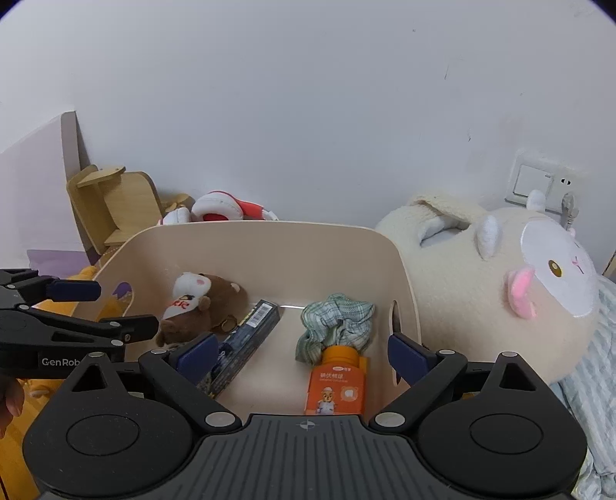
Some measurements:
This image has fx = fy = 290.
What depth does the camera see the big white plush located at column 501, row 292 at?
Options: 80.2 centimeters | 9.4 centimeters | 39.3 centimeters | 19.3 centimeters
19.3 centimeters

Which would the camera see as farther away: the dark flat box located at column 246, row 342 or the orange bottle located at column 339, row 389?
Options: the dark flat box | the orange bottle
the dark flat box

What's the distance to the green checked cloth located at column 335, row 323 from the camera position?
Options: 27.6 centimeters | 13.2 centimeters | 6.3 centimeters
27.6 centimeters

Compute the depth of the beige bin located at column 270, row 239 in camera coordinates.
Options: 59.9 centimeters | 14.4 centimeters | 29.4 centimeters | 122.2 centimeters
29.4 centimeters

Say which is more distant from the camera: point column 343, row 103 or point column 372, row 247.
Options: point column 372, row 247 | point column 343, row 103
point column 343, row 103

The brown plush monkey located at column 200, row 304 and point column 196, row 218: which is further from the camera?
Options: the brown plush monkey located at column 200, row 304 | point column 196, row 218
point column 196, row 218

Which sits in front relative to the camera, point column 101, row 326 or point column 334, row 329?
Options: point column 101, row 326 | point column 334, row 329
point column 101, row 326

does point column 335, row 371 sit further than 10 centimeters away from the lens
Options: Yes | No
Yes

